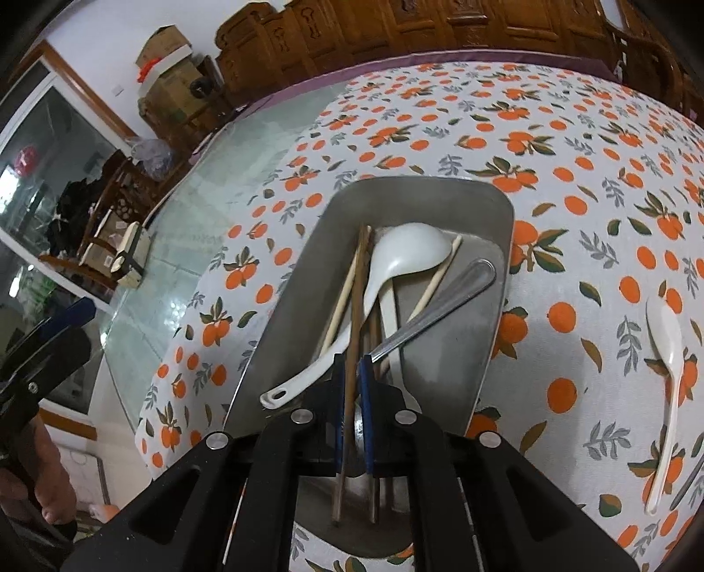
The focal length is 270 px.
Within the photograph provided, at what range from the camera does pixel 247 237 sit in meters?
0.309

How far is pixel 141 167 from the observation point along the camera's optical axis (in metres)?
1.211

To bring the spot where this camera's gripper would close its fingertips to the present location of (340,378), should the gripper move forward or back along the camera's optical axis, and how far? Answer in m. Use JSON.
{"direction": "back", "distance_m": 0.028}

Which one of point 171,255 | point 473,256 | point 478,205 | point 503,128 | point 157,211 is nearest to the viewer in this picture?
point 478,205

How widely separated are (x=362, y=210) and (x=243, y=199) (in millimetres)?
264

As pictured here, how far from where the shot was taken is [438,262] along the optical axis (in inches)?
6.66

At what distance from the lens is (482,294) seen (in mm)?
162

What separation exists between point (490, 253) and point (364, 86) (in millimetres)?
467

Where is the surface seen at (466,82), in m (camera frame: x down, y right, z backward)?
(-0.339, 0.182, -0.298)

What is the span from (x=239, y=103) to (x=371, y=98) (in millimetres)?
1592

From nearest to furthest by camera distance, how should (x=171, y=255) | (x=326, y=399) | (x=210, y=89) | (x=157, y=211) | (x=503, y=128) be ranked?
(x=326, y=399) < (x=503, y=128) < (x=171, y=255) < (x=157, y=211) < (x=210, y=89)

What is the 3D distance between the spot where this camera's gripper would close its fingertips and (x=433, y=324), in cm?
6.7

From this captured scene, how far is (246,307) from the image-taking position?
0.830 ft

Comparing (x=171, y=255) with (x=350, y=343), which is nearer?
(x=350, y=343)

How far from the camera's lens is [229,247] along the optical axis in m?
0.319

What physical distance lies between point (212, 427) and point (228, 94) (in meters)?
1.998

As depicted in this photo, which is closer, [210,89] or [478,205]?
[478,205]

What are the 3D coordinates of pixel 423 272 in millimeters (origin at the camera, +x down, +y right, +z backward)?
(-17, 51, -184)

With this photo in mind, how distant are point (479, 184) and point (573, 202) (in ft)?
0.355

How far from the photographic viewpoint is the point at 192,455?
0.183 ft

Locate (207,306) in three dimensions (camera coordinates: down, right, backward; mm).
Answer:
(11, -165, -284)

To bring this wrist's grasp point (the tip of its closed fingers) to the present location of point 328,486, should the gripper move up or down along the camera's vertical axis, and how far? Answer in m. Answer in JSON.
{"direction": "down", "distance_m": 0.087}

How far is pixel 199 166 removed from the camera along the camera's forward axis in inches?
24.98

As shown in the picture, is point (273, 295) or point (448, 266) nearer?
point (448, 266)

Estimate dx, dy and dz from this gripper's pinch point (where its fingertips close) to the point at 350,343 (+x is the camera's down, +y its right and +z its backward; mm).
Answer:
(-8, -1, -37)

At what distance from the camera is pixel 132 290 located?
46.5 cm

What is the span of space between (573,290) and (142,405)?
0.492 metres
